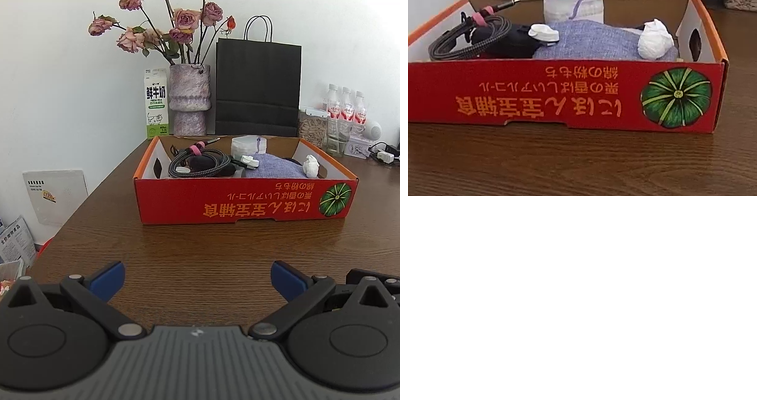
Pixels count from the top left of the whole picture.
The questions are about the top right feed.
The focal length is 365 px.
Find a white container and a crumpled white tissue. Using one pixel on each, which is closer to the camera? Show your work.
White container: at (573, 7), depth ≈ 38.8 cm
Crumpled white tissue: at (654, 41), depth ≈ 32.8 cm
Compare the depths: 32.8 < 38.8
Answer: crumpled white tissue
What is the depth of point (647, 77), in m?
0.290
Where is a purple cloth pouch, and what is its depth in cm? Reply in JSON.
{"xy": [588, 46], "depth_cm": 33.7}
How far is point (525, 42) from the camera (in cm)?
37.1
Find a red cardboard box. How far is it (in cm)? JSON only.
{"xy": [554, 102], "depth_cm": 31.4}
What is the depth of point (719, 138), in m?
0.315
